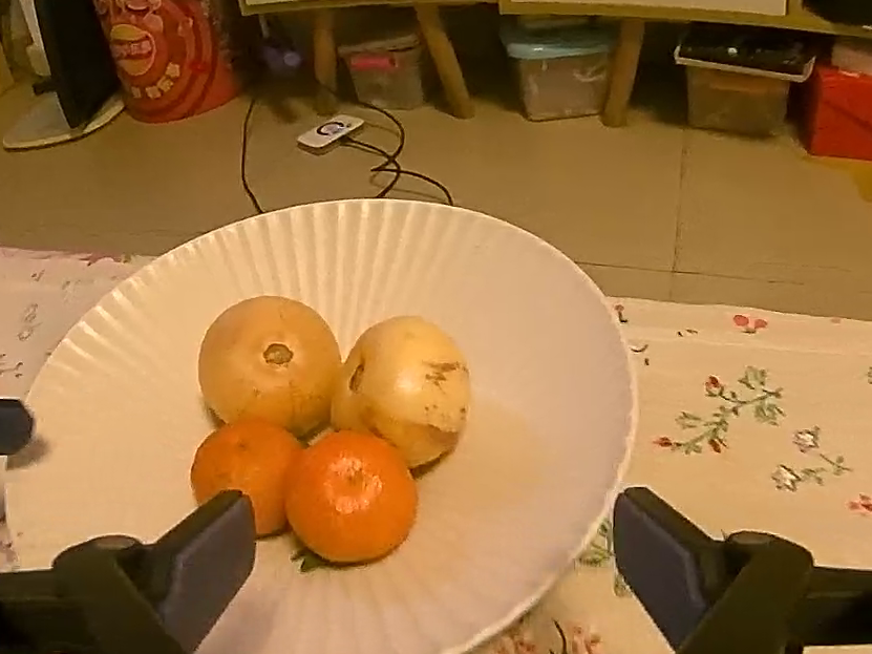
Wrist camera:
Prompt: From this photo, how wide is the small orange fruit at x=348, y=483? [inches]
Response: The estimated width of the small orange fruit at x=348, y=483 is 1.5 in.

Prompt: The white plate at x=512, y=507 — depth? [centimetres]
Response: Looking through the camera, the white plate at x=512, y=507 is about 22.2 cm away.

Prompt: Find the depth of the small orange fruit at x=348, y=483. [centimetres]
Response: Along the camera's viewing axis, the small orange fruit at x=348, y=483 is 21.6 cm out.

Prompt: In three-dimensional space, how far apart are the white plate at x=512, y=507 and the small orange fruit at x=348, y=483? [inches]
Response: The 3D distance between the white plate at x=512, y=507 and the small orange fruit at x=348, y=483 comes to 1.9 in.

